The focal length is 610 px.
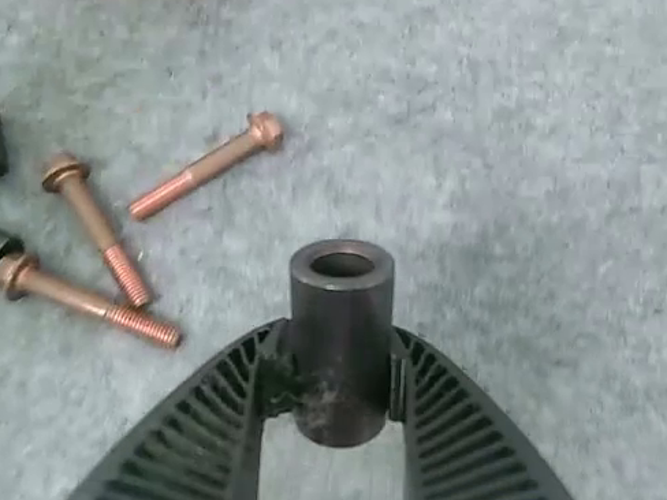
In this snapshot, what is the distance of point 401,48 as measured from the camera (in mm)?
321

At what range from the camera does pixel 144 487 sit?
0.086 m

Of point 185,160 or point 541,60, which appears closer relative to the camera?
point 185,160

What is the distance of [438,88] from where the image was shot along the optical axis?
0.313 metres

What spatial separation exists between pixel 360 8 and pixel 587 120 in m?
0.134

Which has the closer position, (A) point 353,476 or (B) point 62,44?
(A) point 353,476

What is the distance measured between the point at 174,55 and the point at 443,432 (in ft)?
0.867

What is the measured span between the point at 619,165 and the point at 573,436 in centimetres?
13.8

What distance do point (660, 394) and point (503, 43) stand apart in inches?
7.62

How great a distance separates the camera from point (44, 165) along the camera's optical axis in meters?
0.284

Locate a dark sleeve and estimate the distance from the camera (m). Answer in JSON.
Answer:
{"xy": [339, 301], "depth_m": 0.114}

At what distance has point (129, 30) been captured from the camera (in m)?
0.314

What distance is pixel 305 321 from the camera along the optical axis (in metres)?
0.118

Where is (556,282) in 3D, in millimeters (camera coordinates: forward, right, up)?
(277, 103, -15)

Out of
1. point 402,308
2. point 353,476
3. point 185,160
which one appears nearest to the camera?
point 353,476

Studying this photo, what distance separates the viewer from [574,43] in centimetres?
33.1

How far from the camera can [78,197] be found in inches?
10.56

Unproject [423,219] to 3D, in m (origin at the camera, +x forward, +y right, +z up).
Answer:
(0.285, 0.042, 0.014)
